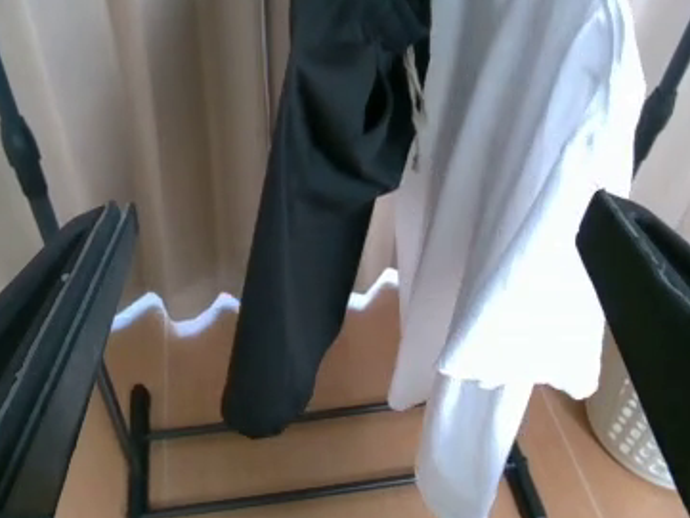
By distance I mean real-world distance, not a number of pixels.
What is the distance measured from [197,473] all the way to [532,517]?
25.57 inches

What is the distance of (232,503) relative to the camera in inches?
46.61

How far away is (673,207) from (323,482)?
0.991 metres

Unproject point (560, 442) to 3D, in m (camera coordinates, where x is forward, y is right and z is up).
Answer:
(1.322, 0.449, -0.384)

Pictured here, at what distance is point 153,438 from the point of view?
49.96 inches

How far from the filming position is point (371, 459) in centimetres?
126.5

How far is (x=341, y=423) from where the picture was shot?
4.303 feet

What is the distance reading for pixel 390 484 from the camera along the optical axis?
3.991 ft

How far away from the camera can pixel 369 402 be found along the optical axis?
135.2 cm

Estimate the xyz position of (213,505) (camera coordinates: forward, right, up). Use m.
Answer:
(1.179, -0.254, -0.473)

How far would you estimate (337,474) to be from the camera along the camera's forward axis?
123.9 centimetres

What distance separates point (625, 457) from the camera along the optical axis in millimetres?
1273

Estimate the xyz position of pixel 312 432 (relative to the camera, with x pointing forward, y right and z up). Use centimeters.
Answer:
(129.6, -7.0, -36.3)

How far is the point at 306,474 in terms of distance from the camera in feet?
4.053
